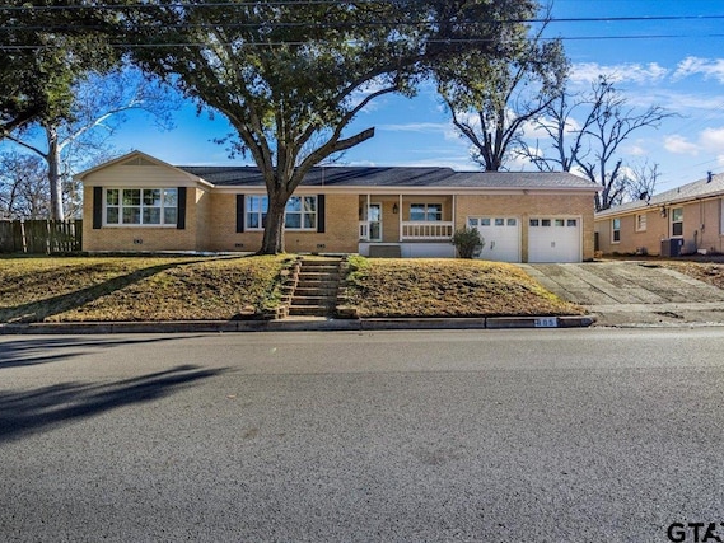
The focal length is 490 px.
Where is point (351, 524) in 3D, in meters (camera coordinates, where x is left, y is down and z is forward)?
(0.06, 1.42, 2.75)

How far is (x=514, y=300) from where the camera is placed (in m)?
12.3

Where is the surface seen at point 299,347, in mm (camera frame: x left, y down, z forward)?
(1055, 1295, 8318)

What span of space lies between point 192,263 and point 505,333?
1019 centimetres

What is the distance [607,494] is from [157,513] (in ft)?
9.04

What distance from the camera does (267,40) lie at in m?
13.9

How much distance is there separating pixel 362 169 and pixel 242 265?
12792 mm

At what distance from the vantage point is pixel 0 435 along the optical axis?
165 inches

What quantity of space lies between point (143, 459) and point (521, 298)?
10481 millimetres

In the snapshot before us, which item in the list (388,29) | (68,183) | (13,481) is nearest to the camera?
(13,481)

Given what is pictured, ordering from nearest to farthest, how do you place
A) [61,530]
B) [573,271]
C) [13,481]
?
[61,530] < [13,481] < [573,271]

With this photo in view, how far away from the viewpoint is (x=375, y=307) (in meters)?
12.1

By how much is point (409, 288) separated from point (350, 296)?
1.69m

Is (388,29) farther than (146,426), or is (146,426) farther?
(388,29)

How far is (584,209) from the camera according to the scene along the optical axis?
22.2 metres

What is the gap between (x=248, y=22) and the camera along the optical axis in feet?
44.9

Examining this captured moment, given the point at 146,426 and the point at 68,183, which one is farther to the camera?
the point at 68,183

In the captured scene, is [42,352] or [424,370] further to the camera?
[42,352]

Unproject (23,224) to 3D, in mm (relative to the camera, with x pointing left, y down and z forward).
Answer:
(15367, -2138, 22436)

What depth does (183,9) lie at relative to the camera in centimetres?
1406

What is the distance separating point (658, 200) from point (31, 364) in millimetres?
29800

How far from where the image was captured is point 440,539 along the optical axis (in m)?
2.61

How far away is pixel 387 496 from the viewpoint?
3.06 meters
